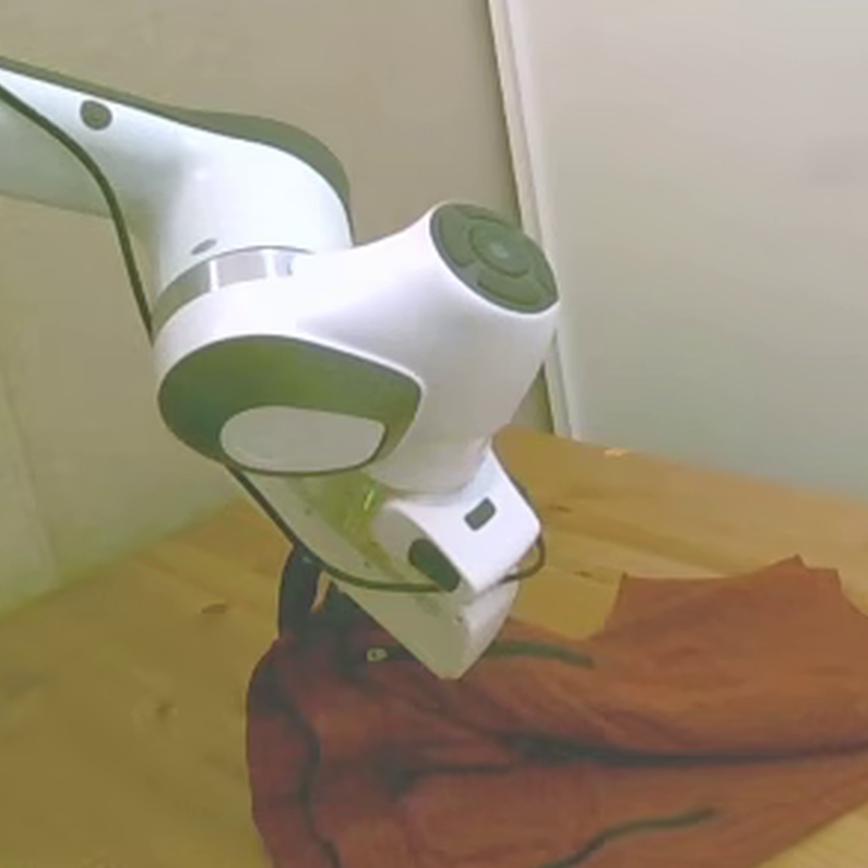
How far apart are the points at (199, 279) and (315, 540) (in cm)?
21.5
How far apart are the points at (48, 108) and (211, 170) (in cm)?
7.5
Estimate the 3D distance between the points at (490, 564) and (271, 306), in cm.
19.2
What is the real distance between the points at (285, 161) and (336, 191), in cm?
3.1
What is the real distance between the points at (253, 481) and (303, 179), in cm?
20.5
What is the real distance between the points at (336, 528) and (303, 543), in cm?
3.3
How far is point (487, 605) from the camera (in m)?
0.618
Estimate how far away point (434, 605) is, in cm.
63.5
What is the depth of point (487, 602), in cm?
61.8
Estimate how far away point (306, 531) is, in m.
0.662
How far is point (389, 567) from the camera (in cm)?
64.1
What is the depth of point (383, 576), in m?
0.643
